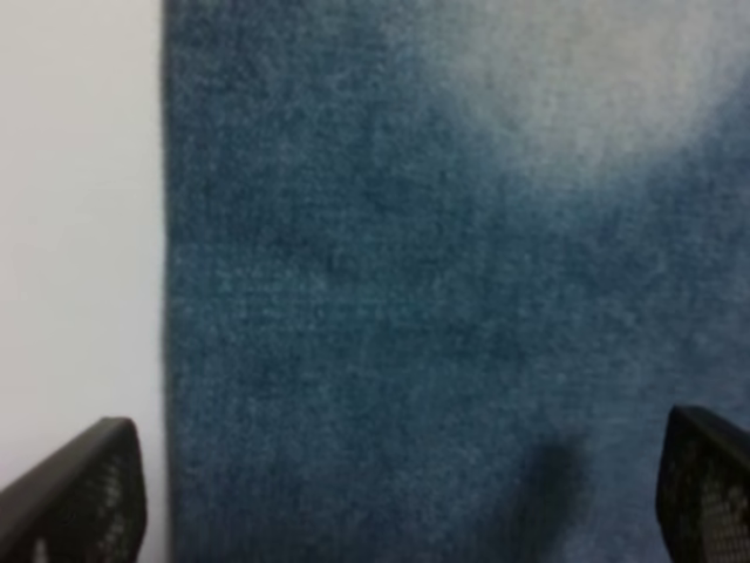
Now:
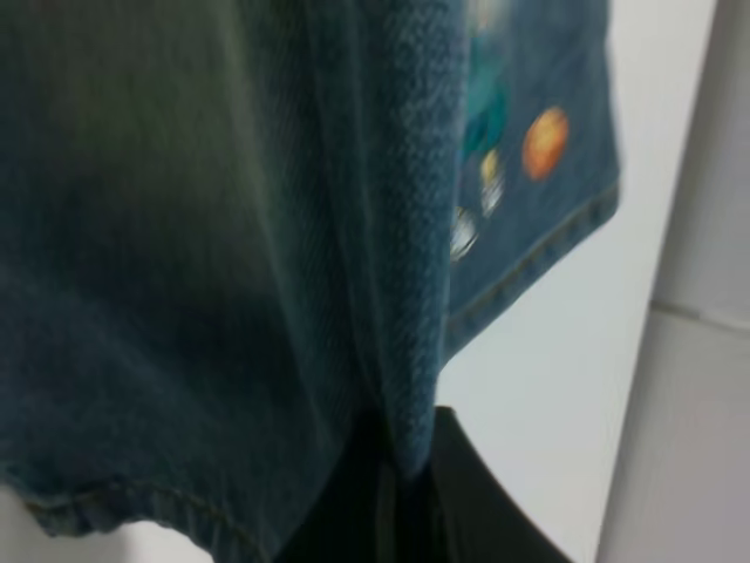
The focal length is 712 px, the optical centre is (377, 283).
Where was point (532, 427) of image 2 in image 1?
out of view
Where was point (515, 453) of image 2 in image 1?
out of view
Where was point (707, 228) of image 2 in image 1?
out of view
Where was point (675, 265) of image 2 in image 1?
out of view
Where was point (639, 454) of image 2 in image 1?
out of view
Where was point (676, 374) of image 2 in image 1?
out of view
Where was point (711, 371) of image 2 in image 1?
out of view
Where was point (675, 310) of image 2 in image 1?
out of view
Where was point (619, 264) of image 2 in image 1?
out of view
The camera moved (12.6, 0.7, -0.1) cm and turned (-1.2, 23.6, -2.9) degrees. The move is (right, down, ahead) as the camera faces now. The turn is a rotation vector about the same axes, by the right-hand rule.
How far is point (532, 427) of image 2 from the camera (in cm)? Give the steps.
Same point in image 1: out of view, so can't triangulate
Estimated depth ≈ 38.8 cm
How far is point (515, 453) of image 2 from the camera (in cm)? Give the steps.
Same point in image 1: out of view, so can't triangulate
Estimated depth ≈ 38.4 cm
